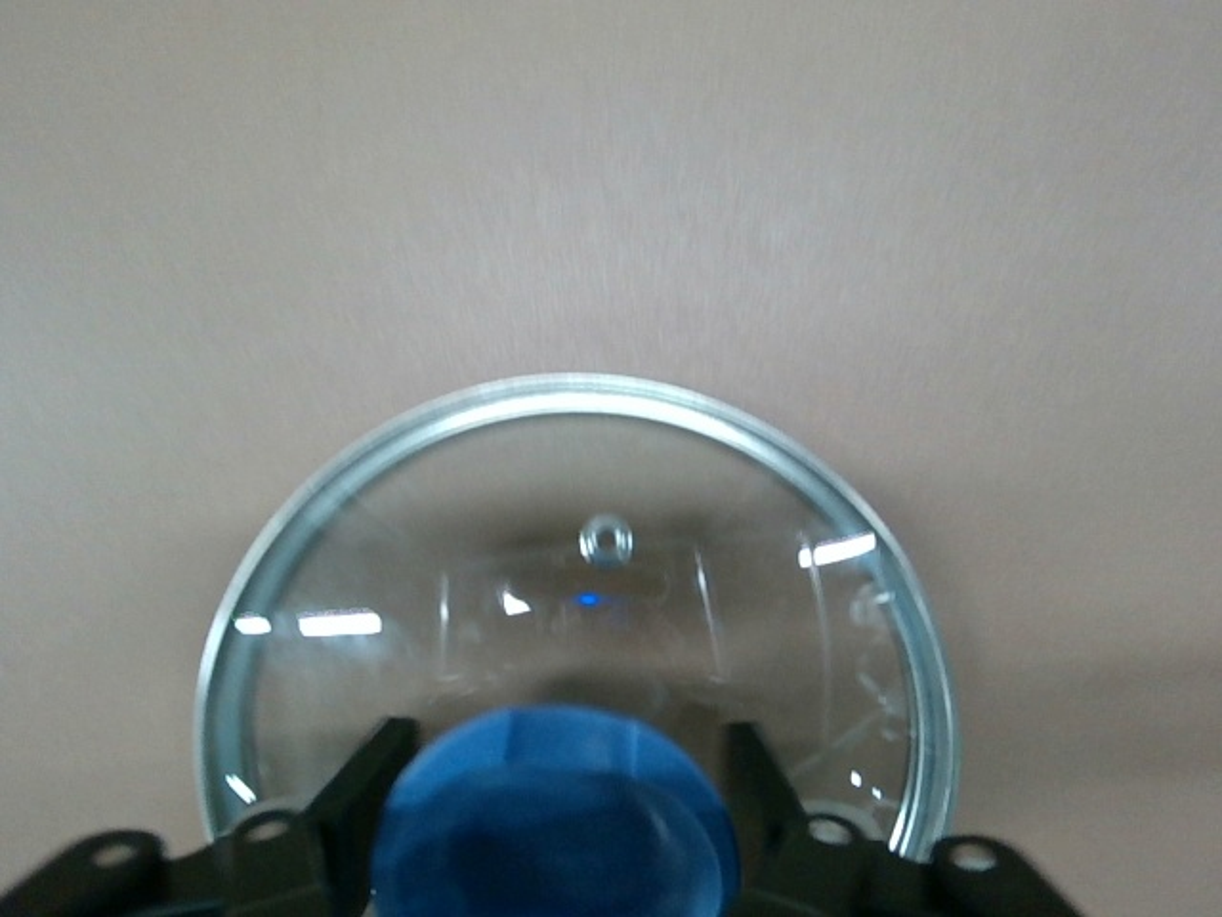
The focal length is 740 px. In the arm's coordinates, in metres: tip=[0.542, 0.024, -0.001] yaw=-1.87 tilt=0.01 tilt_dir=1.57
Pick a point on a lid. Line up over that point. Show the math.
Lid: pixel (608, 543)
Where the gripper would land: (570, 746)
Gap right in the image ≈ 0.010 m
Gap up in the image ≈ 0.043 m
Image right, in the arm's axes = (cos(yaw), sin(yaw)) = (cos(-1.87), sin(-1.87)) = (-0.295, -0.956)
Image up, in the arm's axes = (-sin(yaw), cos(yaw)) = (0.956, -0.295)
Move = gap right * image right + gap up * image up = 0.010 * (-0.295, -0.956) + 0.043 * (0.956, -0.295) = (0.038, -0.022) m
Goal = tip + move = (0.542, 0.024) + (0.038, -0.022) = (0.580, 0.002) m
Length of the move = sqrt(0.038^2 + (-0.022)^2) = 0.044 m
Already lined up (within 0.02 m)? 0.044 >= 0.02, so no
